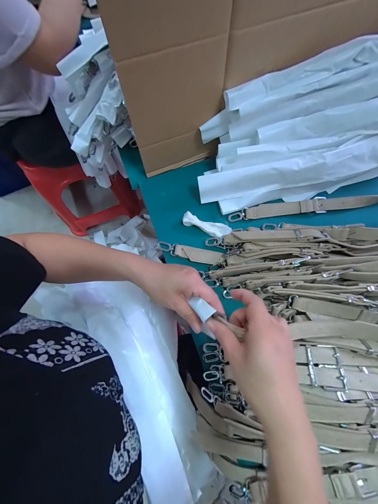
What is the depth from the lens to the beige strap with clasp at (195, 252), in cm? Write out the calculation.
Edges: (157, 248), (223, 260)
Physical size across the view ~ 12.8 cm
Apparent size = sqrt((223 - 157)**2 + (260 - 248)**2) = 67 px
Focal length ~ 220 px
Depth = focal length * physical size / apparent size = 220 * 12.8 / 67 = 42.0 cm
